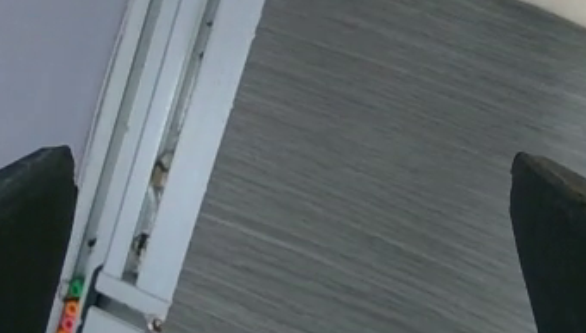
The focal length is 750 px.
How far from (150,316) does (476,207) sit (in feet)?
0.527

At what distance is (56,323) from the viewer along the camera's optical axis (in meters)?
0.373

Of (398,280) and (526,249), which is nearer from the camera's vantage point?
(526,249)

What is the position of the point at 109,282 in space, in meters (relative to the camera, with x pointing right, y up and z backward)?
(-0.086, -0.053, -0.360)

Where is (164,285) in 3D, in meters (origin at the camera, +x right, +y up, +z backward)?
(-0.058, -0.053, -0.350)

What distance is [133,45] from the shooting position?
342 millimetres

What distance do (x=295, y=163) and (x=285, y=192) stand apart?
0.043ft

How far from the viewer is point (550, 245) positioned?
12.7 cm

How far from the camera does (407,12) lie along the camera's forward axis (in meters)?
0.282

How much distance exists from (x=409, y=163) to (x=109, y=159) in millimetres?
144

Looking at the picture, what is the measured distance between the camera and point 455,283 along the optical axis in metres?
0.293

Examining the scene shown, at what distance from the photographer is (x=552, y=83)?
27.0 centimetres

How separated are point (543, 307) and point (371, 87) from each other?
0.168m

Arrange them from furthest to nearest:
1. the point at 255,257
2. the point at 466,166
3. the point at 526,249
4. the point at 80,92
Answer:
1. the point at 80,92
2. the point at 255,257
3. the point at 466,166
4. the point at 526,249

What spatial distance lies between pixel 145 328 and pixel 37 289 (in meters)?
0.233

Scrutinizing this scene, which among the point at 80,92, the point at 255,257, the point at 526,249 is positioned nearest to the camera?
the point at 526,249

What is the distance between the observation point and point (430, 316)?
0.298m

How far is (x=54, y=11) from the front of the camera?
299 millimetres

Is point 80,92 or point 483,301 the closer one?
point 483,301

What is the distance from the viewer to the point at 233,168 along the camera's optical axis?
31.4cm

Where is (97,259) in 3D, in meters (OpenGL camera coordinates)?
(-0.092, -0.043, -0.361)
